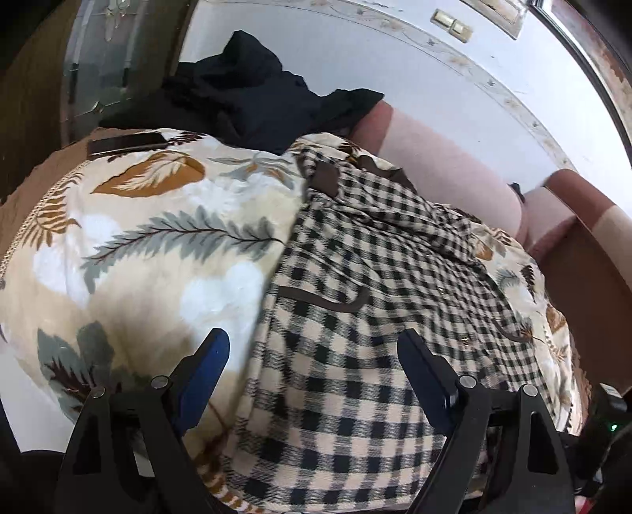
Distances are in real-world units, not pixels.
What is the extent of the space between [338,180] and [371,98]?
500 mm

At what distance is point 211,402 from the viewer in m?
0.136

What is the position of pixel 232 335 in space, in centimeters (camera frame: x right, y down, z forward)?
(-6.2, 5.4, 17.2)

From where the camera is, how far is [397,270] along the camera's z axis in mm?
317

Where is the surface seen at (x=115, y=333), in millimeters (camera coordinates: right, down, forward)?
(-149, 51, 131)

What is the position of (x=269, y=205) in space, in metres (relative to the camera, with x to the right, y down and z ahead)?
(-0.054, -0.071, 0.284)

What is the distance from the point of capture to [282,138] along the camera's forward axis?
0.452m

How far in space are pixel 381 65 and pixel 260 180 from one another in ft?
2.711

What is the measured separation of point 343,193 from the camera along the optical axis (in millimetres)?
377

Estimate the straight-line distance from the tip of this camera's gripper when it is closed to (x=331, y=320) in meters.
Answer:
0.069

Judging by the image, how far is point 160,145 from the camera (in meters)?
0.335

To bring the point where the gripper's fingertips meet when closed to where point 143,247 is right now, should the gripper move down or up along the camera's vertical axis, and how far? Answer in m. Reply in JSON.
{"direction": "up", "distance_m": 0.050}

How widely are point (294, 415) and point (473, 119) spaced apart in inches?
45.61

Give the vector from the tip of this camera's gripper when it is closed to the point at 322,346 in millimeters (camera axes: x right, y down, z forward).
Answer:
(7, 27, 46)

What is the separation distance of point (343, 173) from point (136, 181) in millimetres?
329

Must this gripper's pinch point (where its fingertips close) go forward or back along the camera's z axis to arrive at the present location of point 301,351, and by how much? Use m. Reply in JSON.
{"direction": "forward", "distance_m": 0.035}

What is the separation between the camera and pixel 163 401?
59mm

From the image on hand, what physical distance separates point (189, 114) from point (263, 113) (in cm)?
18.1

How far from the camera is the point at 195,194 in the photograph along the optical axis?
0.259 meters

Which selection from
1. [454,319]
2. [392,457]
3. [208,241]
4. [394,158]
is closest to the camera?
[392,457]

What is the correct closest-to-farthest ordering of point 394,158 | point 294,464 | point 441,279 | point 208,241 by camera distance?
point 294,464, point 208,241, point 441,279, point 394,158

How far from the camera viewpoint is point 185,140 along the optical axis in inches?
14.80

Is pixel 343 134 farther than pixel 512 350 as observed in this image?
Yes

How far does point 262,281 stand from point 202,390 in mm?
141

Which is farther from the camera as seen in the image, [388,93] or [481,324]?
[388,93]

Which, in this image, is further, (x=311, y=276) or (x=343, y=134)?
(x=343, y=134)

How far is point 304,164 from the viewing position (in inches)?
16.61
